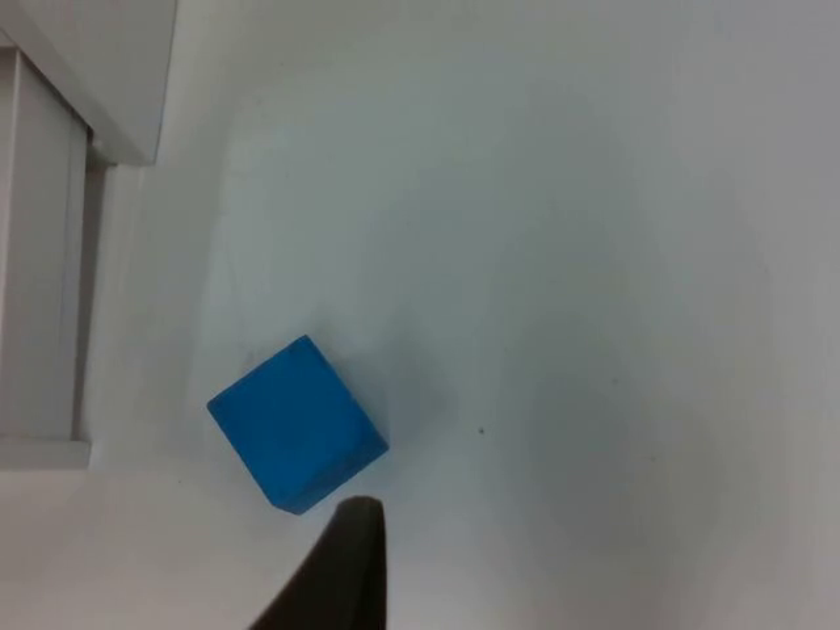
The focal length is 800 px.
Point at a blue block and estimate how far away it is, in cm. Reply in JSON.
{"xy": [298, 429], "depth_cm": 30.7}
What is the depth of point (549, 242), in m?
0.377
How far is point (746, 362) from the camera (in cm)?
35.3
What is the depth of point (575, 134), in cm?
39.2
